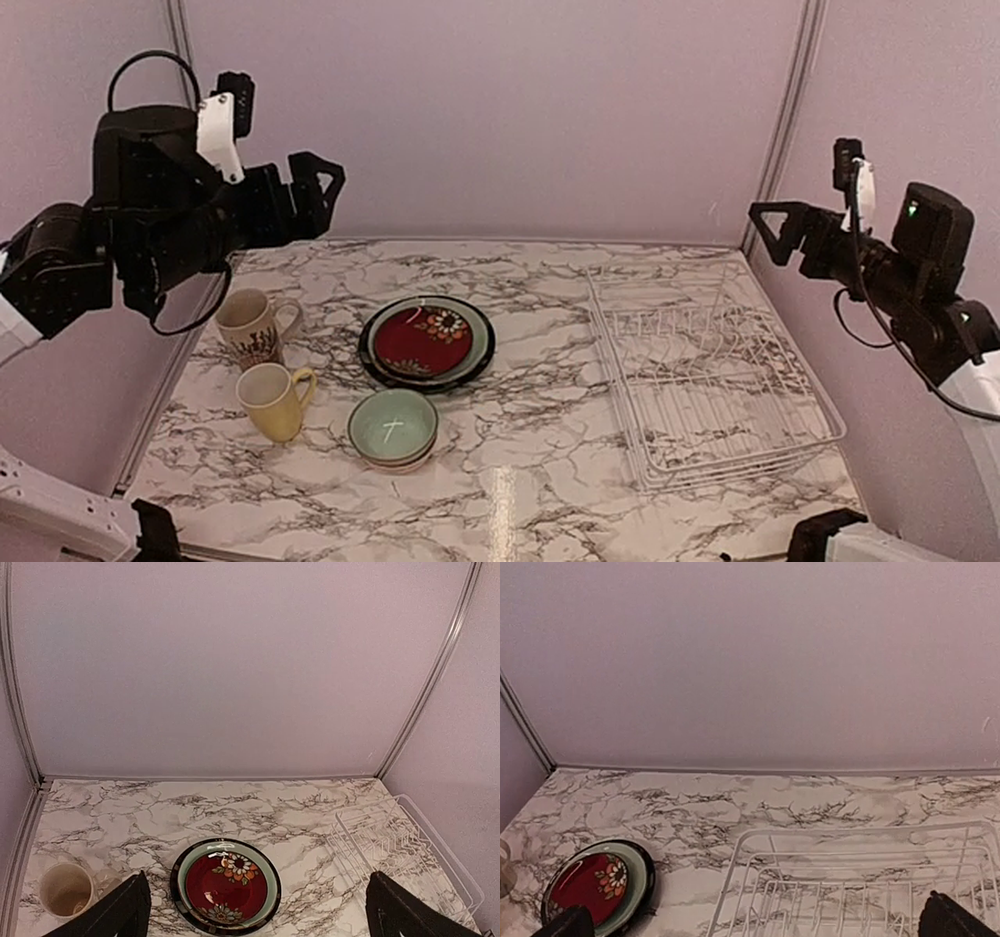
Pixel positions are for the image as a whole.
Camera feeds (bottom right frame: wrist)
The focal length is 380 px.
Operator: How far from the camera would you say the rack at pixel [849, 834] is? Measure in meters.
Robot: Approx. 0.557 m
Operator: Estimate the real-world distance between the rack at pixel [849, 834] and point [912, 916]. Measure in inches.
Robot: Approx. 6.6 in
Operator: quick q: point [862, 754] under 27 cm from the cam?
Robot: No
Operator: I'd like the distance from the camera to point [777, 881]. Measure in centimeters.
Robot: Approx. 52.7 cm
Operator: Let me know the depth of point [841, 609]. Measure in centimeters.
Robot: Approx. 50.7 cm
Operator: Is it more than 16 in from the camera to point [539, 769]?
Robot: Yes
